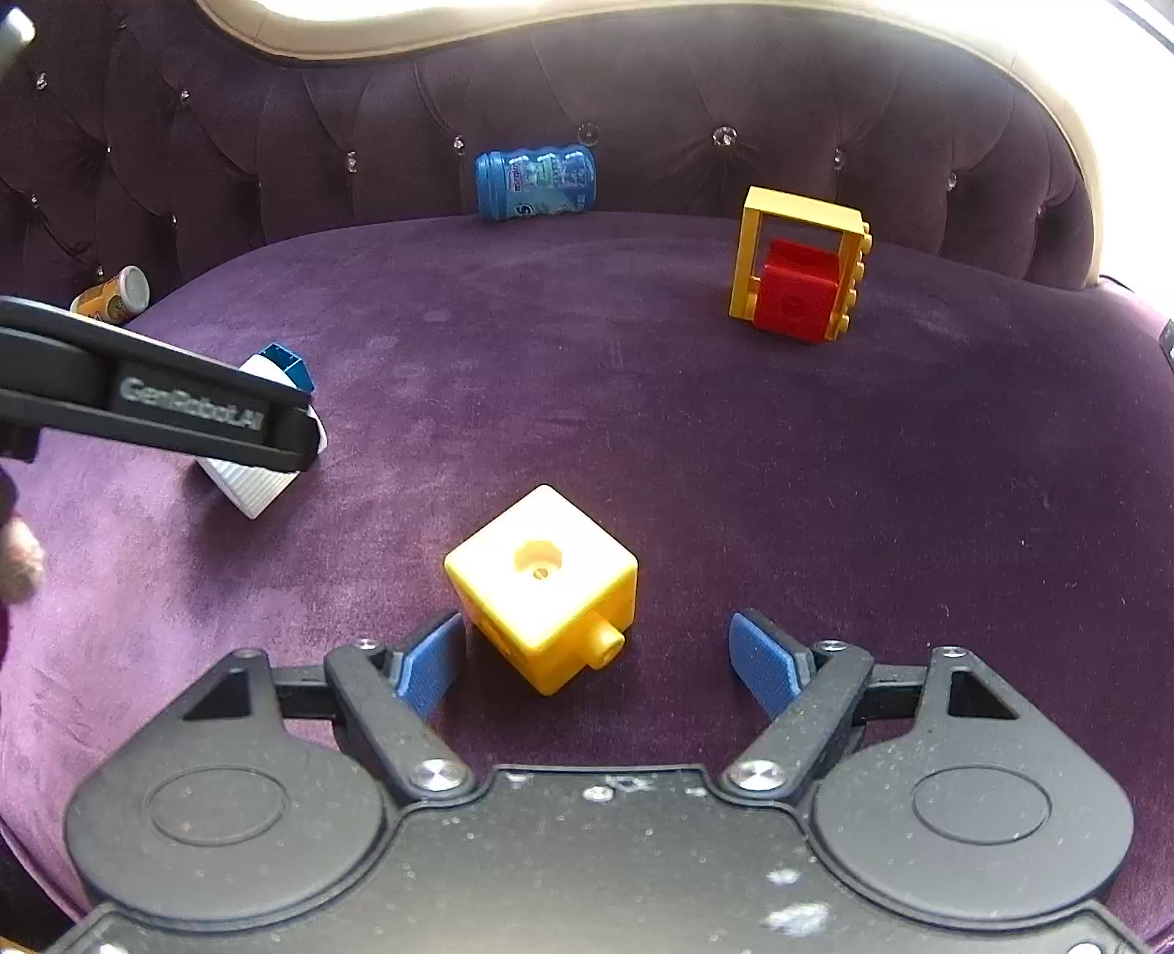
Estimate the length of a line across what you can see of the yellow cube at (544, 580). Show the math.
Actual size ≈ 4.7 cm
Endpoints: (488, 523), (616, 654)
Size in pixels = √((616 − 488)² + (654 − 523)²) = 183 px
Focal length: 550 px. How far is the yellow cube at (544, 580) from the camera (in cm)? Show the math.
Distance from the camera = focal length × actual size ÷ size in pixels = 550 × 4.7 ÷ 183 = 14.1 cm
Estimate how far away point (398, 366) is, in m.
0.243
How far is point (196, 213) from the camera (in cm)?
35.0
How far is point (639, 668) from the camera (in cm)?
15.2
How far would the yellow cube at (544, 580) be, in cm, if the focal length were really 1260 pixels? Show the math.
Distance from the camera = focal length × actual size ÷ size in pixels = 1260 × 4.7 ÷ 183 = 32.4 cm
